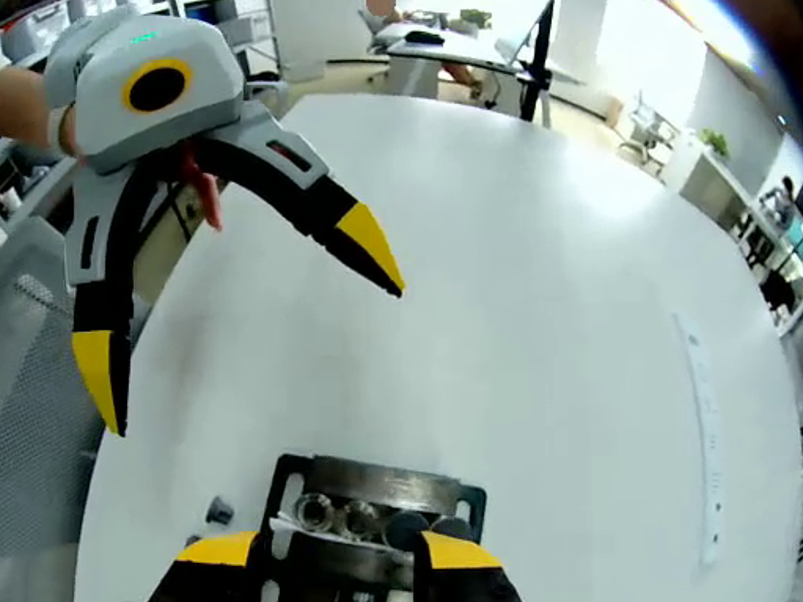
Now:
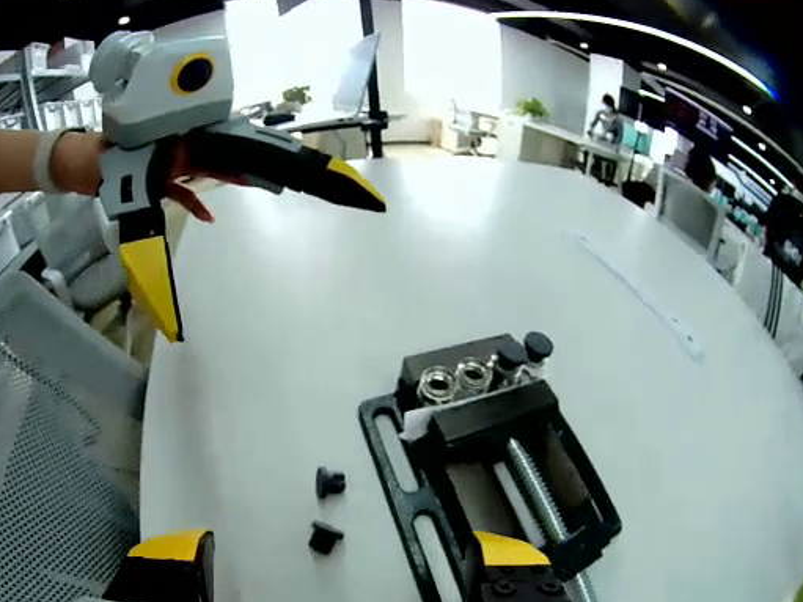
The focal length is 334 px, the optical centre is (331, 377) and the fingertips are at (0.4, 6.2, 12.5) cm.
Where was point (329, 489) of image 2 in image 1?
[214, 519]
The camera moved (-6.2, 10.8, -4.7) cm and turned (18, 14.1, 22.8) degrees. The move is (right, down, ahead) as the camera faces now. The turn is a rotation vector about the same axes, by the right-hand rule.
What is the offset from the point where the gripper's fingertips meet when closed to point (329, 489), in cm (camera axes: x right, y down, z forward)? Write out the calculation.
In image 1: (214, 519)
Lens distortion: too large to triangulate
Depth ~ 18.0 cm
Right of the camera ~ -0.1 cm
Down from the camera ~ 6.3 cm
Offset = (right, down, depth) - fingertips = (-0.1, 6.3, 18.0) - (0.4, 6.2, 12.5) = (-0.5, 0.1, 5.5) cm
Between the fingers? no
